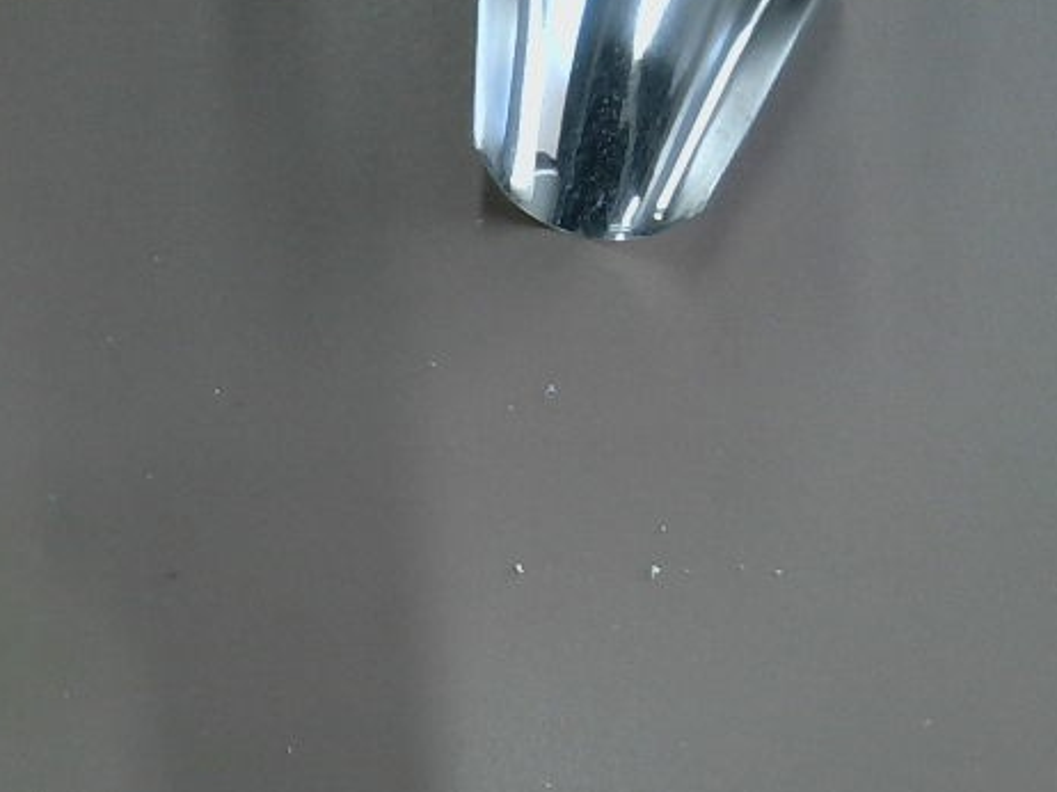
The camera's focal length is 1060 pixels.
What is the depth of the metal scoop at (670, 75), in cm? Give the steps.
True span ≈ 8.2 cm
Edges: (474, 75), (779, 75)
Span in the image = 779 − 474 = 305 px
Distance from the camera = focal length × true span ÷ span in the image = 1060 × 8.2 ÷ 305 = 28.5 cm
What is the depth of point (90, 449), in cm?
32.5
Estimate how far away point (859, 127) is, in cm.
30.6
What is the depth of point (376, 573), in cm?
32.3
